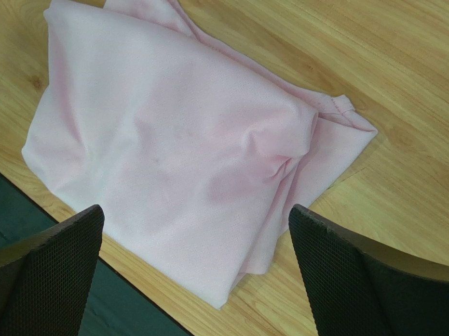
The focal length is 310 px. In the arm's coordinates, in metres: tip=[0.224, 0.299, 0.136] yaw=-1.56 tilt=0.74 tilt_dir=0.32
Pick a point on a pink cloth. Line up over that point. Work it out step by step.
Pink cloth: at (178, 138)
Spot straight below the gripper: (235, 171)
Gap right in the image ≈ -0.048 m
Gap up in the image ≈ 0.025 m
Image right, in the arm's axes = (cos(yaw), sin(yaw)) = (cos(-1.56), sin(-1.56)) = (0.011, -1.000)
Image up, in the arm's axes = (-sin(yaw), cos(yaw)) = (1.000, 0.011)
Move = gap right * image right + gap up * image up = -0.048 * (0.011, -1.000) + 0.025 * (1.000, 0.011) = (0.024, 0.048) m
Target = tip + move = (0.224, 0.299) + (0.024, 0.048) = (0.248, 0.347) m
Length of the move = sqrt(0.024^2 + 0.048^2) = 0.054 m
Lined up before the move (within 0.02 m)? 0.054 >= 0.02, so no
